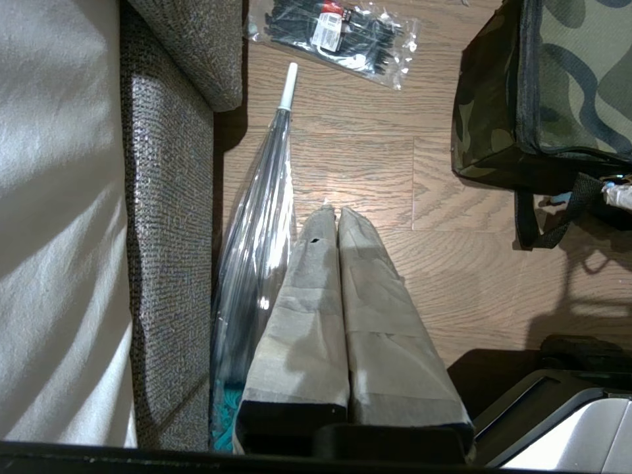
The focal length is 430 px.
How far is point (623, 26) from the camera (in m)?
0.413
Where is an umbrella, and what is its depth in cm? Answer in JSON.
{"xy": [255, 252], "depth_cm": 54.4}
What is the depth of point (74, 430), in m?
0.209
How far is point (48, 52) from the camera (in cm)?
18.7
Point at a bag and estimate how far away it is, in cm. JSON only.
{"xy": [585, 109], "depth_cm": 42.2}
